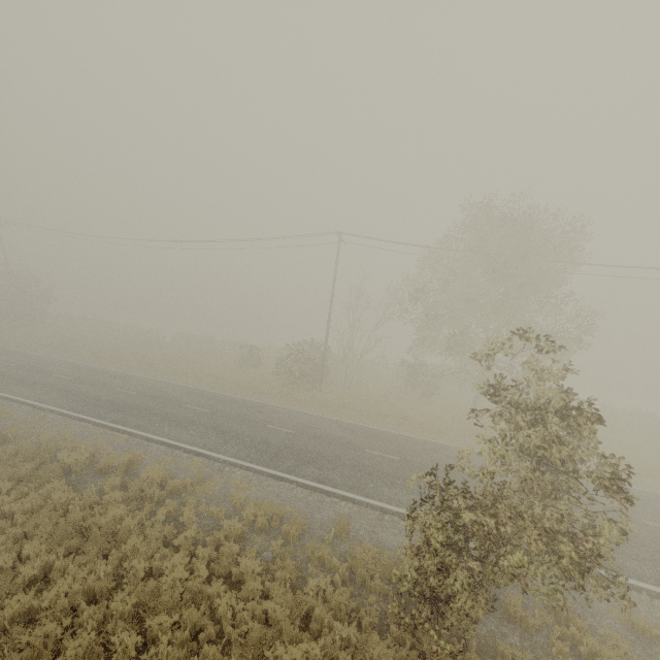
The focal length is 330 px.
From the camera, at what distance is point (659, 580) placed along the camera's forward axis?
8828mm

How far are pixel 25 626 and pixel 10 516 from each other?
3.74 metres

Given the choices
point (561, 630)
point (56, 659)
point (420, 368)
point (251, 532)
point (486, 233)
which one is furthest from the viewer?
point (420, 368)

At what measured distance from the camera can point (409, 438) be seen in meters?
17.0

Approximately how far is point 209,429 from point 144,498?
5.20 meters

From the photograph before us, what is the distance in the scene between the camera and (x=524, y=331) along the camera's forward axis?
269 inches

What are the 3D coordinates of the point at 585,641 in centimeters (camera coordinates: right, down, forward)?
(508, 621, 657)

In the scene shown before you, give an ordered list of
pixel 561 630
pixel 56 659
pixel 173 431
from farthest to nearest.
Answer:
pixel 173 431, pixel 561 630, pixel 56 659

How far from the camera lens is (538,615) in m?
7.50

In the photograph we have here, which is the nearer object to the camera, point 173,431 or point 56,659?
point 56,659

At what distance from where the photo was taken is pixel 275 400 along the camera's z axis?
21.7 meters

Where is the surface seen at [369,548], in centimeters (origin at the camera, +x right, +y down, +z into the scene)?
(105, 577, 873)

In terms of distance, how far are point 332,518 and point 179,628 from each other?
474cm

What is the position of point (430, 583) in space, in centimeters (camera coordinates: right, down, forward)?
(176, 444, 579)

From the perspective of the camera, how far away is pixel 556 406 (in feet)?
21.6

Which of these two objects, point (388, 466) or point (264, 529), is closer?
point (264, 529)

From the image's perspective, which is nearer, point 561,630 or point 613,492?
point 613,492

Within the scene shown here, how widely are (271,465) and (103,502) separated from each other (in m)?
5.28

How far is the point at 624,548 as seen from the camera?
994 centimetres

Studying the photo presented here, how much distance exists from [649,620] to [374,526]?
656 centimetres

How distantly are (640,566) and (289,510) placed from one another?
1004cm

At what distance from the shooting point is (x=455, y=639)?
6.51 meters

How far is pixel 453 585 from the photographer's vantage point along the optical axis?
19.2ft
